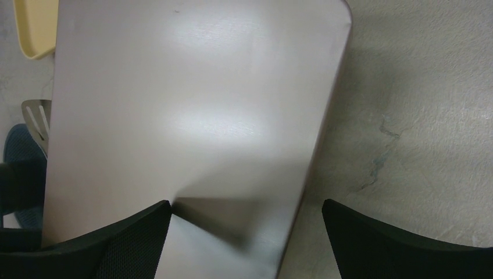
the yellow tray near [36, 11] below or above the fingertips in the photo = above
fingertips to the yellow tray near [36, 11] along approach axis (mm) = 262
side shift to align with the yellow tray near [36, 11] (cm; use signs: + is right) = -26
